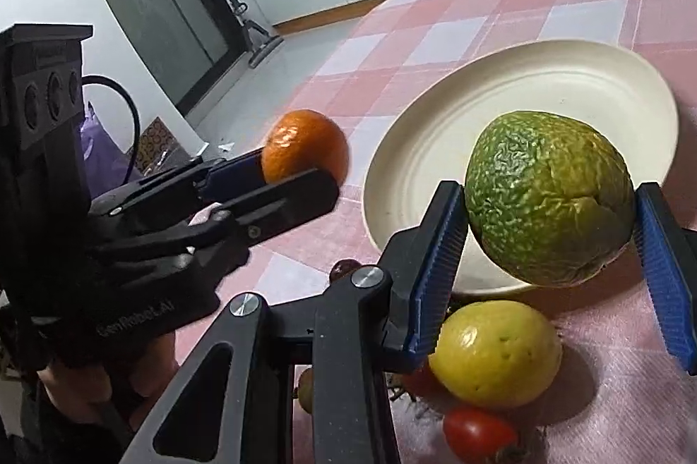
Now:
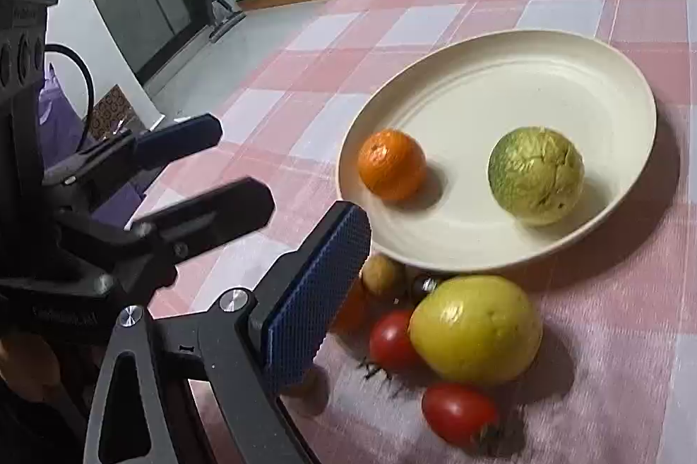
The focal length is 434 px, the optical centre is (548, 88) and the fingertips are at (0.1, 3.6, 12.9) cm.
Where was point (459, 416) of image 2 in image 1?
[478, 437]
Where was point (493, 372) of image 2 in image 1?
[507, 395]
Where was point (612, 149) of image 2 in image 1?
[635, 160]
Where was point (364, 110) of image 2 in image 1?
[389, 132]
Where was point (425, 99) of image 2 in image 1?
[450, 117]
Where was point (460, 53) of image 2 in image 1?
[482, 68]
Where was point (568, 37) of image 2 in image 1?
[587, 45]
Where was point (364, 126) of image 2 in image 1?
[389, 148]
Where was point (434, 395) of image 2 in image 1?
[454, 418]
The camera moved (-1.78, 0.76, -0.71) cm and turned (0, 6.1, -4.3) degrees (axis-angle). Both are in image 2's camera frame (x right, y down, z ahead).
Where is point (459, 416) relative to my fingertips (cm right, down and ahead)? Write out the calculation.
Same point in image 1: (478, 437)
Lens distortion: too large to triangulate
Estimated depth ~ 13.6 cm
Right of the camera ~ -3.6 cm
Down from the camera ~ 13.3 cm
From the fingertips = (right, down, depth) - fingertips = (-3.6, 13.3, 13.6) - (0.1, 3.6, 12.9) = (-3.7, 9.7, 0.7) cm
Between the fingers? no
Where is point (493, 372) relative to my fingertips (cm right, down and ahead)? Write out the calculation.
Same point in image 1: (507, 395)
Lens distortion: significant, but it mostly cancels in the depth
Without the rotation = (507, 395) rotated by (0, -6.1, 4.3) degrees = (436, 395)
Shift in x = 436 - 493 = -57 px
Pixels from centre = 436 - 548 = -112 px
Depth = (focal length * move right - pixels from centre * move ahead) / shift = (434 * (-1.78) - (-112) * (-0.71)) / (-57) = (-772.52 - 79.52) / (-57) = -852.04 / (-57) = 14.9 cm
Right of the camera ~ -2.3 cm
Down from the camera ~ 11.7 cm
From the fingertips = (right, down, depth) - fingertips = (-2.3, 11.7, 14.9) - (0.1, 3.6, 12.9) = (-2.4, 8.1, 2.0) cm
Between the fingers? no
